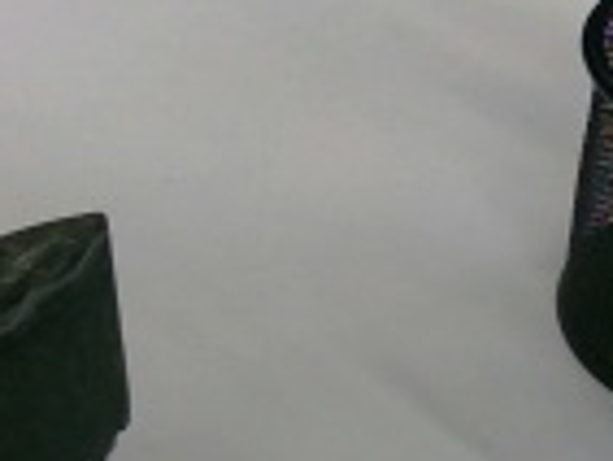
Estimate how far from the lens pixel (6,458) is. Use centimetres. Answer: 7.1
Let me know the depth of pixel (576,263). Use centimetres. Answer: 26.4
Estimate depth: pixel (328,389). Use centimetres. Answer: 27.4
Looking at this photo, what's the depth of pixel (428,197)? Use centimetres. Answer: 33.0
